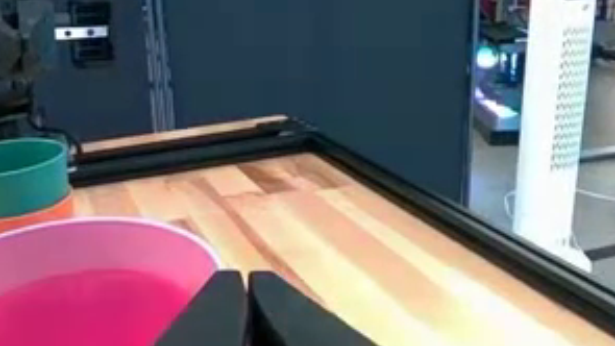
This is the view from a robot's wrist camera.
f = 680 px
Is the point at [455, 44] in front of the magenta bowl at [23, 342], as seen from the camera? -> no
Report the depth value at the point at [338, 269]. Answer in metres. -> 0.529 m
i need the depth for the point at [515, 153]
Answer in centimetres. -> 347.3 cm
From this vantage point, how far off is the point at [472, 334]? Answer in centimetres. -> 44.4 cm
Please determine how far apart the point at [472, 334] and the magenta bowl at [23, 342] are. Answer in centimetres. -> 27.6 cm
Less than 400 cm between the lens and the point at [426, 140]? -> yes
